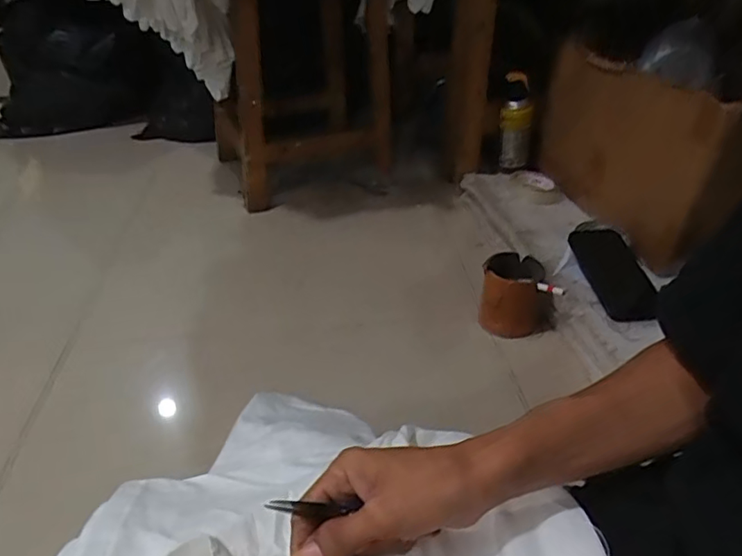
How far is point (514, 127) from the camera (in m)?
1.045
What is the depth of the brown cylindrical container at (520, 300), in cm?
79.3
